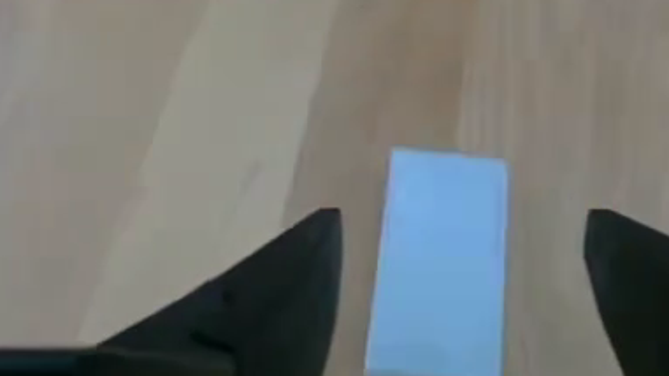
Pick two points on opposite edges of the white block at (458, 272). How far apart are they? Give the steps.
Actual size ≈ 3.3 cm
Opposite edges: (377, 263), (504, 278)
Size in the image = √((504 − 377)² + (278 − 263)²) = 128 px
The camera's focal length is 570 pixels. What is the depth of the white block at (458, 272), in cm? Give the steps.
Distance from the camera = focal length × actual size / size in the image = 570 × 3.3 / 128 = 14.7 cm
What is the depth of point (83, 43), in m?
0.189
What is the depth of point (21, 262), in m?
0.159
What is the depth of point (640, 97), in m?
0.194
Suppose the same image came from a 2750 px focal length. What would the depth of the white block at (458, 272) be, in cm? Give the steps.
Distance from the camera = focal length × actual size / size in the image = 2750 × 3.3 / 128 = 70.9 cm
